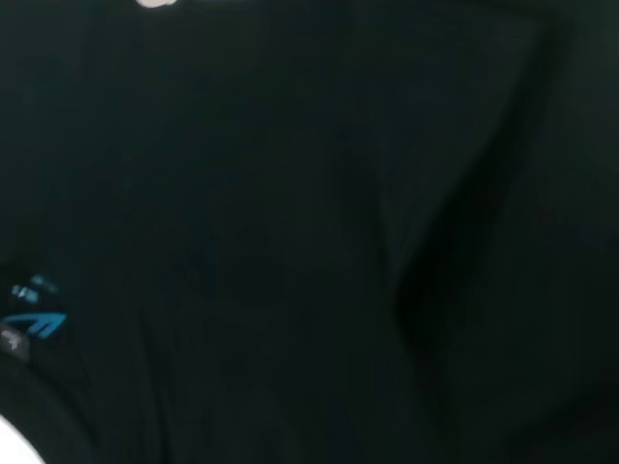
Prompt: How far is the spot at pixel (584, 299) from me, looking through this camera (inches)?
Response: 8.1 in

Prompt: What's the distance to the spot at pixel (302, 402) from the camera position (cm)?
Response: 25.3 cm

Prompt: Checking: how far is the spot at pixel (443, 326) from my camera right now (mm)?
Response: 227 mm

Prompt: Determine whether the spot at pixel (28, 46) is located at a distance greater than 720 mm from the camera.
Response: no

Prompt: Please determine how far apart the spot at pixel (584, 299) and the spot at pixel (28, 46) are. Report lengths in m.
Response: 0.281 m

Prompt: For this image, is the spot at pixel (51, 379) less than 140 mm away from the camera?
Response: no

